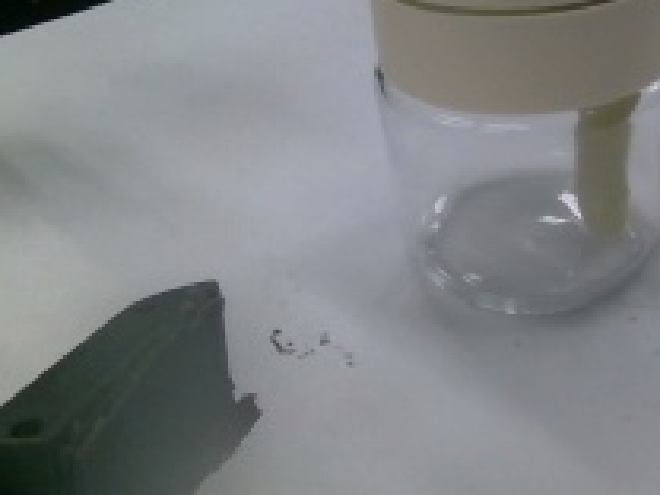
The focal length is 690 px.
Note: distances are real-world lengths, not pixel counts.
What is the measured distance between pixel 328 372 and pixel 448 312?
0.040m

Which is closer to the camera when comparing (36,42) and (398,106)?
(398,106)

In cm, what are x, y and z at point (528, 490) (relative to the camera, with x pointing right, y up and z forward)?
(4.6, -5.7, 15.6)

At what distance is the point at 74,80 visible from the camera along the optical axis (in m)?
0.404

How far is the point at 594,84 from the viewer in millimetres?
148

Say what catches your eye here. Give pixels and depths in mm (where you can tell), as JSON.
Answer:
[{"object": "glass jar", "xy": [531, 204]}, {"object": "table", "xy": [109, 172], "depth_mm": 316}]

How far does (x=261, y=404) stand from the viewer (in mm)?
196

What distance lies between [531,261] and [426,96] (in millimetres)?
55

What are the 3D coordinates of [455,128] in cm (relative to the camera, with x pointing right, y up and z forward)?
(3.0, 2.9, 16.6)

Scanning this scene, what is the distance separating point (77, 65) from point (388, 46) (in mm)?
297

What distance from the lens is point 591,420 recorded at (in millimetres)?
165

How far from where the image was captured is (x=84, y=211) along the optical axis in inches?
11.61

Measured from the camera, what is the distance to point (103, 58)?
42.2cm

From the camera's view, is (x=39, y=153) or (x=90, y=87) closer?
(x=39, y=153)

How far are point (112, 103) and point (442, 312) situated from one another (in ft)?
0.765

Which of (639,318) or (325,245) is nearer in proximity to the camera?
(639,318)

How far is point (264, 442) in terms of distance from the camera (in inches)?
7.32

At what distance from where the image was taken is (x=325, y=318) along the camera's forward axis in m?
0.217
